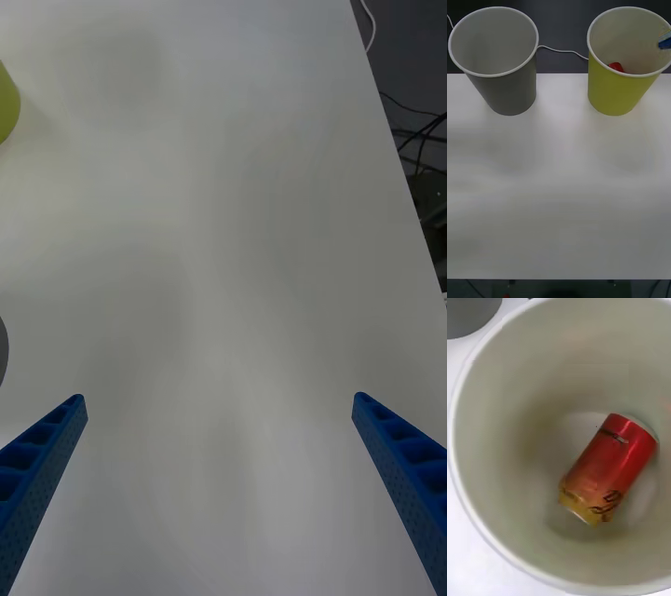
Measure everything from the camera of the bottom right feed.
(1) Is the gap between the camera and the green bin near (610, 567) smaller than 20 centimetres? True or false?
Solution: false
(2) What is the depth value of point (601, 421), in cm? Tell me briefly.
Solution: Point (601, 421) sits about 48.6 centimetres away.
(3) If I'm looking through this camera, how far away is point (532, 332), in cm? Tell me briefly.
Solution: I'd estimate 29.2 centimetres.
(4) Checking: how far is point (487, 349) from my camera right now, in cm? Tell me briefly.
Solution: Looks like 26.9 centimetres.
